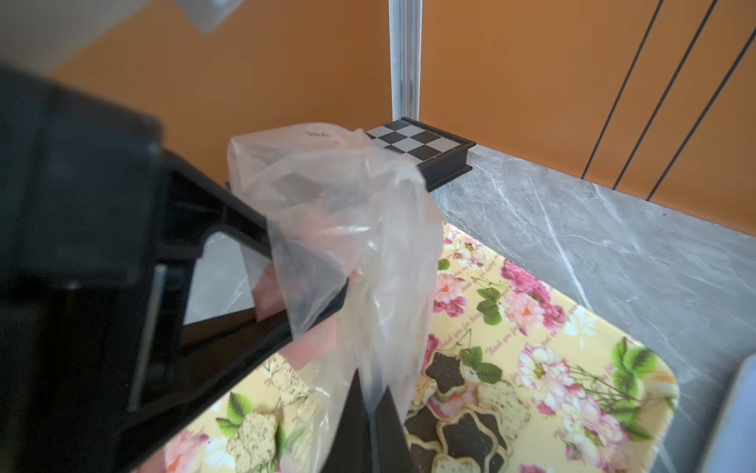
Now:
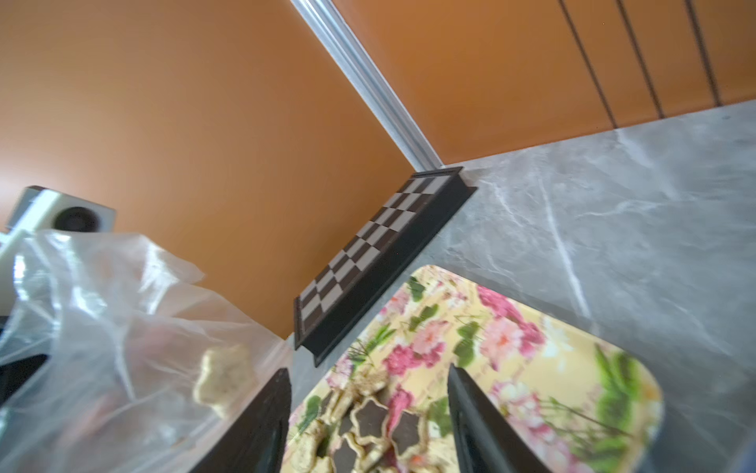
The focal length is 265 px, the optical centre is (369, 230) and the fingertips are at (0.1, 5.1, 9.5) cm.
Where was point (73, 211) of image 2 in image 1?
out of view
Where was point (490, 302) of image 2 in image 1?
[515, 277]
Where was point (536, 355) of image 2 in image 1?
[559, 331]
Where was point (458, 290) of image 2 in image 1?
[472, 255]
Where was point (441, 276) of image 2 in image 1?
[455, 235]
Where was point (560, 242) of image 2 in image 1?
[561, 250]
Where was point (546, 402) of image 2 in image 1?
[574, 368]
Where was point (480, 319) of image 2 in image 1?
[500, 288]
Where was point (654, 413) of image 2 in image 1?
[672, 391]
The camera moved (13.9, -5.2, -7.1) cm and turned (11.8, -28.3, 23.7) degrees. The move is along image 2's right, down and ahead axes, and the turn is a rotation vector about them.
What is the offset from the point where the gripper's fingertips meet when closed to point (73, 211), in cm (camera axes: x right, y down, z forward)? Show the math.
Match in image 1: out of view, so can't triangulate
Estimated depth ≈ 16.6 cm
Right of the camera = (x − centre x) × depth / focal length = (73 − 369) × 16.6 / 265 = -18.5 cm
Down from the camera = (y − centre y) × depth / focal length = (211 − 230) × 16.6 / 265 = -1.2 cm
From the fingertips = (right, down, depth) − fingertips = (-18.5, -1.2, 16.6) − (0.1, 5.1, 9.5) = (-18.6, -6.3, 7.1) cm
Is that point where the fingertips would close? no
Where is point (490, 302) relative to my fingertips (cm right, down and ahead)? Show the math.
Match in image 1: (515, 277)
Lens distortion: small
With the camera's turn undone = (515, 277) rotated by (-11.8, 28.3, -23.7) degrees = (824, 236)
Shift in x = 824 − 490 = 334 px
Pixels from centre = 824 − 369 = 455 px
Depth = (focal length × move right − pixels from centre × move ahead) / shift = (265 × 13.9 − 455 × (-7.1)) / 334 = (3683.5 − (-3230.5)) / 334 = 6914 / 334 = 20.7 cm
Right of the camera ≈ 9.5 cm
Down from the camera ≈ 5.2 cm
From the fingertips = (right, down, depth) − fingertips = (9.5, 5.2, 20.7) − (0.1, 5.1, 9.5) = (9.4, 0.1, 11.2) cm
Is that point where the fingertips would close? no
